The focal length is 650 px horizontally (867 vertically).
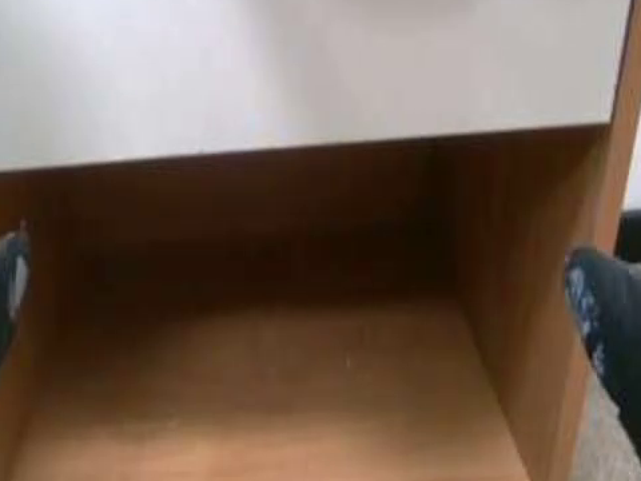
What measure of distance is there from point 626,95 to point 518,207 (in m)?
0.137

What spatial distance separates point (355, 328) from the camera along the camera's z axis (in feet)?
1.922

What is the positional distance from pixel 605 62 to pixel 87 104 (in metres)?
0.230

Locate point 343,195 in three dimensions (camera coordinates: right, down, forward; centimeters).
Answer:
(2.2, -3.4, 68.0)

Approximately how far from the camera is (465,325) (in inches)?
23.00

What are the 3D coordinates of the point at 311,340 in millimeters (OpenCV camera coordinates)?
(-9, 65, 575)

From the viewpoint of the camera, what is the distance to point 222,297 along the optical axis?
2.027ft

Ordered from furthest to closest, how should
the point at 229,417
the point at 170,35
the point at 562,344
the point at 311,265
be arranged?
1. the point at 311,265
2. the point at 229,417
3. the point at 562,344
4. the point at 170,35

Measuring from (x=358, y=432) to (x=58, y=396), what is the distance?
0.816 ft

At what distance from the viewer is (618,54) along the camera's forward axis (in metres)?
0.302

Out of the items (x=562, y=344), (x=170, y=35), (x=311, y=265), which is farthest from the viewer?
(x=311, y=265)

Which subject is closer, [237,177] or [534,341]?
[534,341]

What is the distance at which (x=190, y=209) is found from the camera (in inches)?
26.54

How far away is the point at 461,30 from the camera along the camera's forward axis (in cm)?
28.7

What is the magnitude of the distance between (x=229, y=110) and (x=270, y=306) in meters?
0.330

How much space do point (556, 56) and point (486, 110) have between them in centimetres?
3.3

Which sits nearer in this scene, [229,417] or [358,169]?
[229,417]

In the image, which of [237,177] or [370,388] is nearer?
[370,388]

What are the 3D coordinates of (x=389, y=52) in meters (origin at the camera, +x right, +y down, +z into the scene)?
(0.029, -0.060, 0.287)

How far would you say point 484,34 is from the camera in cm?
28.9

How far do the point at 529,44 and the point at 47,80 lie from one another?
211mm

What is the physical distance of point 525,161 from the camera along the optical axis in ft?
1.420

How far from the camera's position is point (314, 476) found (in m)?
0.474
